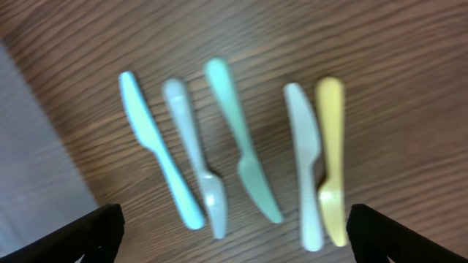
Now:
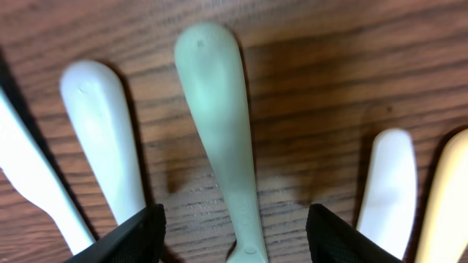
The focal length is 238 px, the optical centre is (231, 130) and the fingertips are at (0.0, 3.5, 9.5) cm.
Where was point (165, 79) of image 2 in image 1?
[202, 80]
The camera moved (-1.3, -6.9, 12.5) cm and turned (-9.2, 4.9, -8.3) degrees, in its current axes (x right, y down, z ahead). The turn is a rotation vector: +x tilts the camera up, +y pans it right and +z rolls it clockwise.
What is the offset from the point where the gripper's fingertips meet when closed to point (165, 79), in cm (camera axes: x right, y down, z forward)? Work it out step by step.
Same point in image 1: (202, 80)
Lens distortion: small
With the camera's turn undone = (202, 80) rotated by (9.2, -4.9, 8.3) degrees = (190, 32)
Parallax in y = 32 - 79 = -47 px
Pixels from centre = 32 - 130 = -98 px
Depth = (focal length × move down - pixels from centre × move ahead) / parallax = (238 × (-6.9) - (-98) × 12.5) / (-47) = (-1642.2 - (-1225)) / (-47) = -417.2 / (-47) = 8.9 cm
Right of the camera = (x - centre x) × depth / focal length = (165 - 231) × 8.9 / 238 = -2.5 cm
Down from the camera = (y - centre y) × depth / focal length = (79 - 130) × 8.9 / 238 = -1.9 cm
Offset = (right, down, depth) - fingertips = (-2.5, -1.9, 8.9) - (0.0, 3.5, 9.5) = (-2.5, -5.4, -0.6) cm
Between the fingers? no
